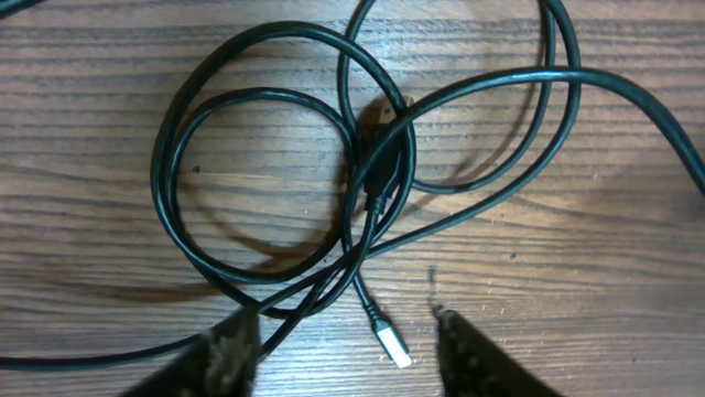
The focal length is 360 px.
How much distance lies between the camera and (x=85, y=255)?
0.475ft

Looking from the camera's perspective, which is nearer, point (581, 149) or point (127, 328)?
point (127, 328)

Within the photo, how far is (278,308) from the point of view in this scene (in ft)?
0.547

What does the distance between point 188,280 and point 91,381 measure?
65 mm

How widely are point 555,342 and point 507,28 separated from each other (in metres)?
0.182

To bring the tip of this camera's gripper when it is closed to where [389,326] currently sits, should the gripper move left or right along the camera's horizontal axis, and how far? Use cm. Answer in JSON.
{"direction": "right", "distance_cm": 1.9}

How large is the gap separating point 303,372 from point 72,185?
13.3 cm

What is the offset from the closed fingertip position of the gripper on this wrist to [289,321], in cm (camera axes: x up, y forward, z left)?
(-2.2, 6.8, 2.8)

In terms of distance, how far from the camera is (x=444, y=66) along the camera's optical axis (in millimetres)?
156

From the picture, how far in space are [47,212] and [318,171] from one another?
107 mm

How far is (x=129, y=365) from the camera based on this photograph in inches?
6.36

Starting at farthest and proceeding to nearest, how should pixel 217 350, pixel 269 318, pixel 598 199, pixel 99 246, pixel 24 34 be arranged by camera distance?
pixel 598 199 > pixel 269 318 > pixel 99 246 > pixel 24 34 > pixel 217 350

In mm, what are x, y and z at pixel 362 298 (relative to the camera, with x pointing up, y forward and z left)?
(-48, 176, -5)

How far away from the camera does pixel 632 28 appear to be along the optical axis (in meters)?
0.171

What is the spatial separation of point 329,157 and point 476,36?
0.272ft

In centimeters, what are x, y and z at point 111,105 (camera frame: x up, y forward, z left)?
(3.5, 13.3, 9.1)

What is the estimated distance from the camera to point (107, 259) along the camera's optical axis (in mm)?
147

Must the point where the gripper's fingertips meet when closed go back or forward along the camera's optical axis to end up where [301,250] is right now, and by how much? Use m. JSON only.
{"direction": "forward", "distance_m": 0.070}

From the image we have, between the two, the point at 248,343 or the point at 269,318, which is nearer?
the point at 248,343

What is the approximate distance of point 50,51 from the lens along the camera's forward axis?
0.124 metres

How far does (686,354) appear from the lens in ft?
0.809

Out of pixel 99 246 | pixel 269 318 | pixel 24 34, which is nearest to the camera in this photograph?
pixel 24 34

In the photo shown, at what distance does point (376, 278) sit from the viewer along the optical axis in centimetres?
17.7

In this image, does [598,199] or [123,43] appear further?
[598,199]

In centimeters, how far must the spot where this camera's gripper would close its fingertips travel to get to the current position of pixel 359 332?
9.5

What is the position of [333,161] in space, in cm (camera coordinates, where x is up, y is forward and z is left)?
(1.7, 15.7, 0.9)

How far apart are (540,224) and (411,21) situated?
0.403 ft
